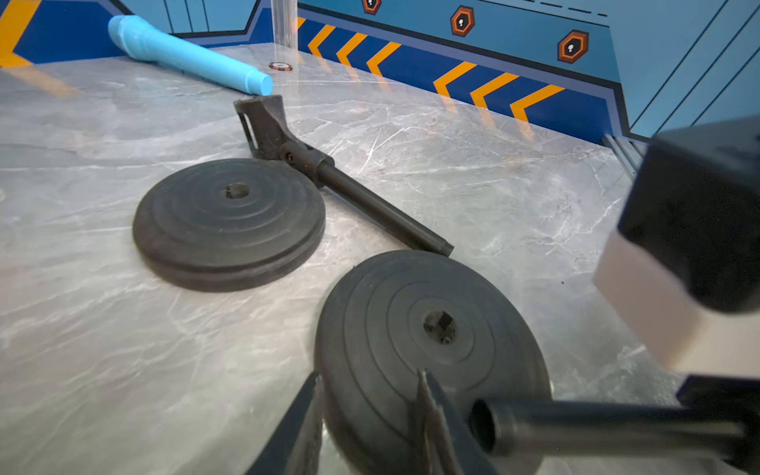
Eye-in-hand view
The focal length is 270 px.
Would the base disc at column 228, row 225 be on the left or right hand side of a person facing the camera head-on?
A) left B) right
B
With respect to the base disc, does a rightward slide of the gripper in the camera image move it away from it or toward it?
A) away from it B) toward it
A
